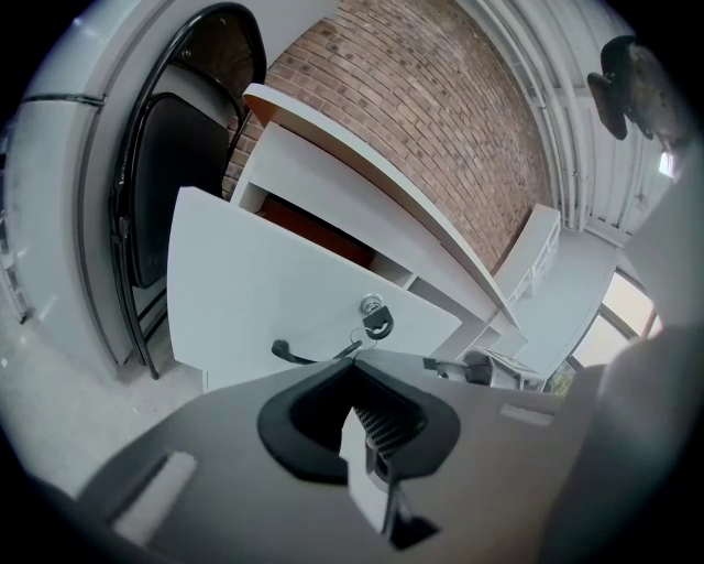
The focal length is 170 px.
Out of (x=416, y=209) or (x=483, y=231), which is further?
(x=483, y=231)

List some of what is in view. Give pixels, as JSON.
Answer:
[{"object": "lock", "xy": [376, 317]}, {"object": "handle", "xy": [286, 355]}, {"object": "brick wall", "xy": [441, 120]}]

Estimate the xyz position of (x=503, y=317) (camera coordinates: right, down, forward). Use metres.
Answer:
(0.692, 0.169, 0.592)

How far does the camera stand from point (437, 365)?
0.131m

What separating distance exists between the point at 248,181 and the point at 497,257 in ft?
6.365

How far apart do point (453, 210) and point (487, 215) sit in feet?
1.349

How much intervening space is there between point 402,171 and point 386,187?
70.7 centimetres

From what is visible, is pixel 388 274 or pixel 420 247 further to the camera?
pixel 388 274

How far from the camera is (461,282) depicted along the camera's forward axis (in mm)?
393

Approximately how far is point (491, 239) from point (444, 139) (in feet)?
3.093

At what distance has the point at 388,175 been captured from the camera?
0.159 metres

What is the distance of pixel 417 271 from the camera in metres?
0.316

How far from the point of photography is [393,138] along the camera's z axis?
63.5cm

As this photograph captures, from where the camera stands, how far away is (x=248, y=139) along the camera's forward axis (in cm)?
48.9

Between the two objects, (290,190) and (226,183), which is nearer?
(290,190)

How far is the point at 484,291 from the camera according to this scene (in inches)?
17.80

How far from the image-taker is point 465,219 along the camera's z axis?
98.4 cm

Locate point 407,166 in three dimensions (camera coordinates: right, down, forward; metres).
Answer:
(0.286, -0.577, 0.722)
